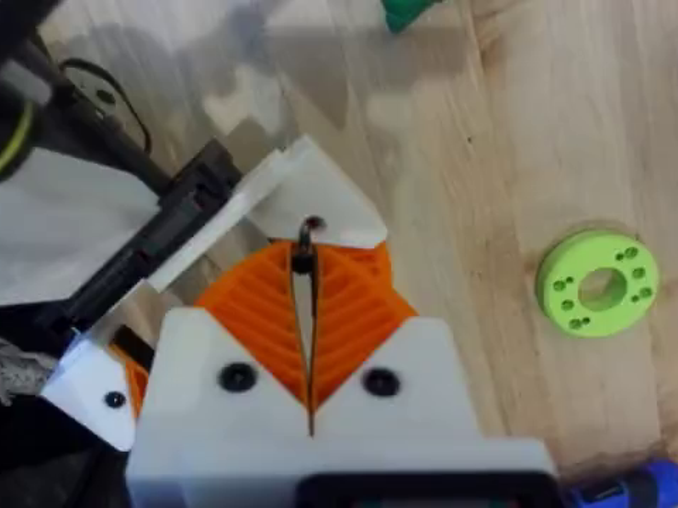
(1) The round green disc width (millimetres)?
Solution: around 92 mm
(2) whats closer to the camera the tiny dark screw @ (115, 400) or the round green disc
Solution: the tiny dark screw
